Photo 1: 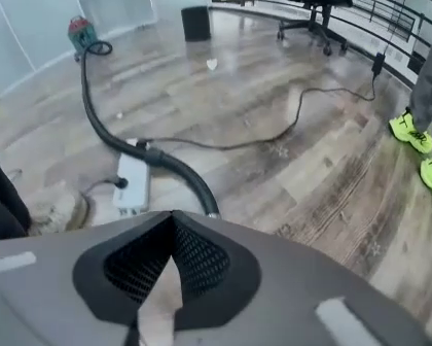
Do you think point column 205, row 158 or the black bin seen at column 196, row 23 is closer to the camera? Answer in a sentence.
Point column 205, row 158 is nearer.
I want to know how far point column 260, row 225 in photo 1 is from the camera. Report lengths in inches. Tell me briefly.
15.0 in, roughly.
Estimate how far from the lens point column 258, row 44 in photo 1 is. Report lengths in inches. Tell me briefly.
Depth: 35.0 in.
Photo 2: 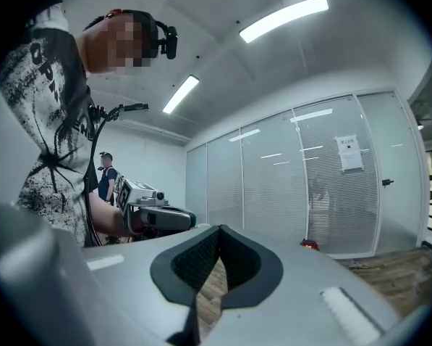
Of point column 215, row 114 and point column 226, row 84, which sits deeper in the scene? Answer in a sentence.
Point column 215, row 114 is the more distant one.
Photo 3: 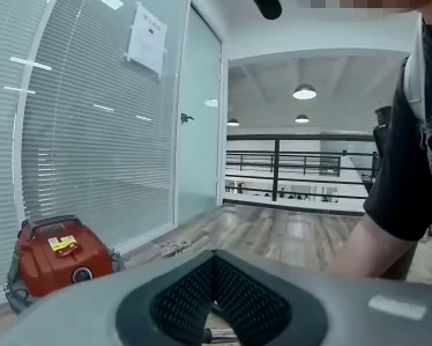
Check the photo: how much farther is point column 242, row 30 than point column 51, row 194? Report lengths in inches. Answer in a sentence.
Point column 242, row 30 sits 63.8 in further back.
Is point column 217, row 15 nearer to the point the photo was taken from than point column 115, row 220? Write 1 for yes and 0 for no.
0
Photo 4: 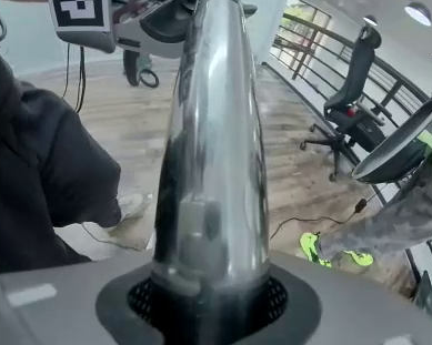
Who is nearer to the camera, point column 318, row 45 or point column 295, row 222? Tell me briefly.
Point column 295, row 222, I think.
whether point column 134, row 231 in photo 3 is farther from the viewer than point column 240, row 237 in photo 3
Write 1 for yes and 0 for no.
0
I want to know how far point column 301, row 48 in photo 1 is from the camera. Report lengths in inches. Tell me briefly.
Close to 34.1 in.
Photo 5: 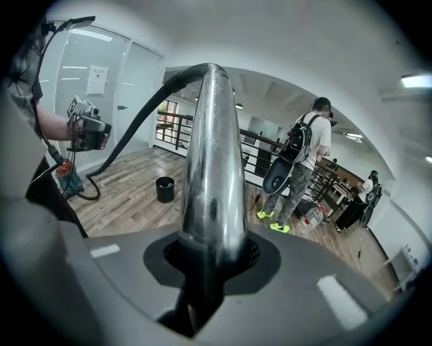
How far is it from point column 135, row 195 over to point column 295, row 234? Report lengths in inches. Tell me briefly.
roughly 91.3 in
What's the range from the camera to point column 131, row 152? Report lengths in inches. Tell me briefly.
About 77.8 in.
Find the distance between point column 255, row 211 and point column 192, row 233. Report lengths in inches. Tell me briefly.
Best guess: 63.9 in.
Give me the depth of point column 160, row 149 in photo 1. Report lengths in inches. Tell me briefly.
Roughly 18.3 in.
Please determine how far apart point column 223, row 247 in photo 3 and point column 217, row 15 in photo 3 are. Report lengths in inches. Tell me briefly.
109.7 in or so.
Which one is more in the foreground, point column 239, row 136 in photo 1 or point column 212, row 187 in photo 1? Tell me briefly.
Going with point column 212, row 187 in photo 1.
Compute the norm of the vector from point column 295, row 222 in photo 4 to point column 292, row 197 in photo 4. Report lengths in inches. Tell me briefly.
Best guess: 7.6 in.
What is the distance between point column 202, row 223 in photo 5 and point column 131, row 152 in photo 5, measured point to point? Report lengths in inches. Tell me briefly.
roughly 109.3 in
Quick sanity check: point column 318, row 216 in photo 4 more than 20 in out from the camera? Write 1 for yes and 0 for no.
1
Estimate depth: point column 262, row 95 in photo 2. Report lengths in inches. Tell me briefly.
About 73.7 in from the camera.
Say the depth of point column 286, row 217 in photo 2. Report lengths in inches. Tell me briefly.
Around 56.2 in.
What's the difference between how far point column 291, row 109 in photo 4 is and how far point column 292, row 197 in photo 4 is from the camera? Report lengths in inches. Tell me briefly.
27.9 in more distance.
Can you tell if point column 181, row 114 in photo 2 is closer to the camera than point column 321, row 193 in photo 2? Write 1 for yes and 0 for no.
0
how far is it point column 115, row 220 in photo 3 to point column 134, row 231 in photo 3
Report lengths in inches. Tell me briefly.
Somewhere around 7.8 in.
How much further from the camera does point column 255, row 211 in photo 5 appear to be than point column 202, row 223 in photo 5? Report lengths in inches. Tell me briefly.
Just about 54.2 in.
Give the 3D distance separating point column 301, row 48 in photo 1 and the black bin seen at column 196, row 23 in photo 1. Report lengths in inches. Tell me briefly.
Roughly 31.3 in.
